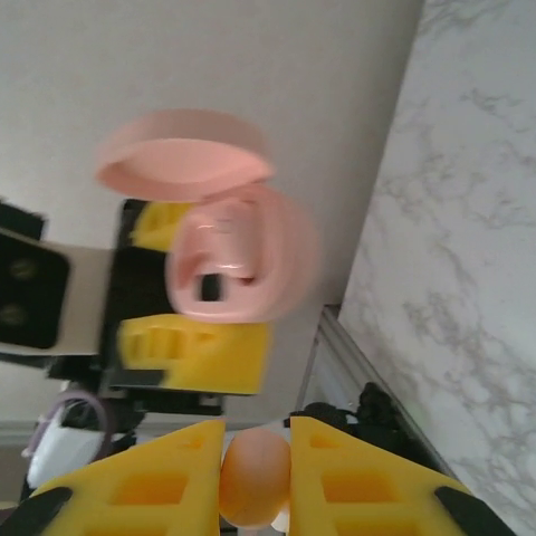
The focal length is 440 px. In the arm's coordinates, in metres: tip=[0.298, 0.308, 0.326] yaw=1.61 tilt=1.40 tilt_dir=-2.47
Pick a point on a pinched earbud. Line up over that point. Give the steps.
Pinched earbud: at (255, 478)
Spot straight below the gripper: (254, 438)
Error right in the picture ≈ 0.010 m
Error up in the picture ≈ -0.008 m
Picture right, in the arm's axes = (cos(yaw), sin(yaw)) = (cos(1.61), sin(1.61)) = (-0.039, 0.999)
Picture up, in the arm's axes = (-sin(yaw), cos(yaw)) = (-0.999, -0.039)
Move = error right × picture right + error up × picture up = 0.010 × (-0.039, 0.999) + (-0.008) × (-0.999, -0.039) = (0.008, 0.010) m
Target = tip + move = (0.298, 0.308) + (0.008, 0.010) = (0.306, 0.318) m
Length of the move = √(0.008² + 0.010²) = 0.013 m
Already lined up (within 0.02 m)? 0.013 < 0.02, so yes
